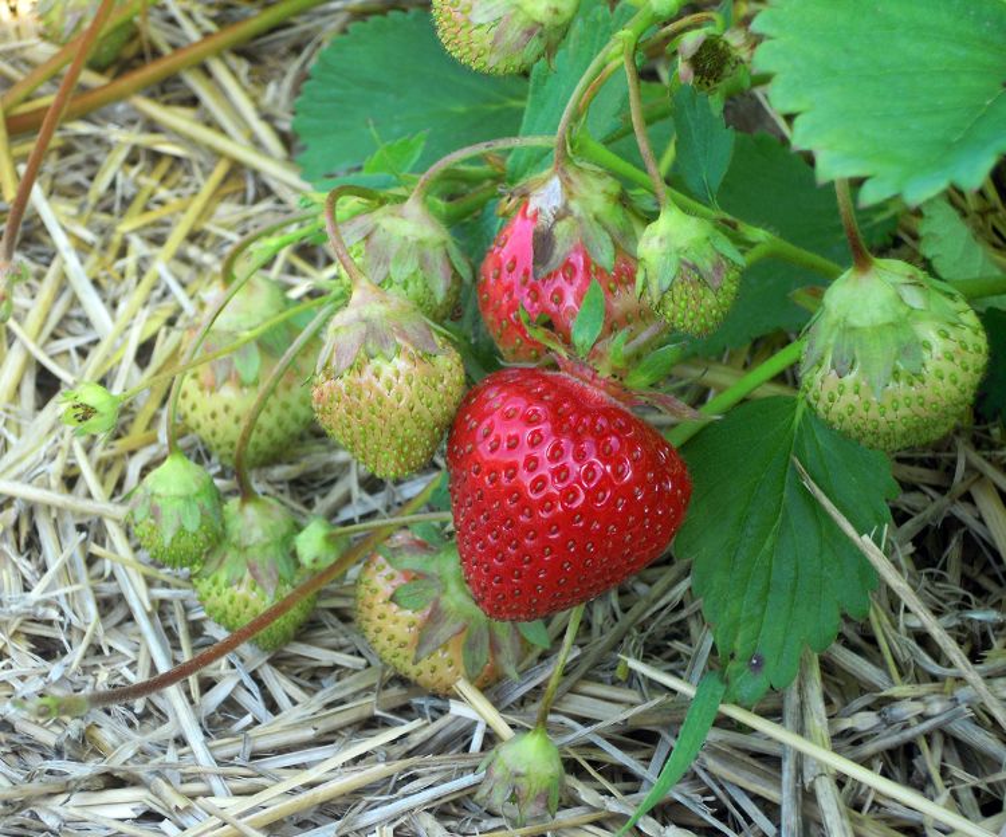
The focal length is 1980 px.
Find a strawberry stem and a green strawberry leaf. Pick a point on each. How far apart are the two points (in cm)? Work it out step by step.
Strawberry stem: at (243, 632), depth ≈ 31.2 cm
Green strawberry leaf: at (778, 537), depth ≈ 31.6 cm
Offset across the image ≈ 8.6 cm
Depth offset = 31.6 − 31.2 = 0.4 cm
Total distance = √(offset across the image² + depth offset²) = √(8.6² + 0.4²) = 8.6 cm
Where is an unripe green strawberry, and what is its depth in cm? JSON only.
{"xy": [386, 384], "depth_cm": 29.0}
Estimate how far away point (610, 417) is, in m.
0.293
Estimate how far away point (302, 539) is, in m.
0.323
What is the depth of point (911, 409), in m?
0.278
